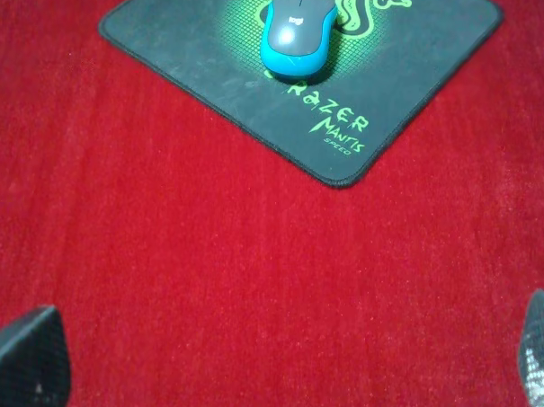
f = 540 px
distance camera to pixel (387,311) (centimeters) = 35
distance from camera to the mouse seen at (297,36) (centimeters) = 43
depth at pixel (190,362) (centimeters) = 34
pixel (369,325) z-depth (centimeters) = 35
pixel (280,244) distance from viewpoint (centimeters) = 38
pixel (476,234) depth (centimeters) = 38
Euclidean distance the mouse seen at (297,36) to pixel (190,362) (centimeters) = 25
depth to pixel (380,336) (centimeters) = 34
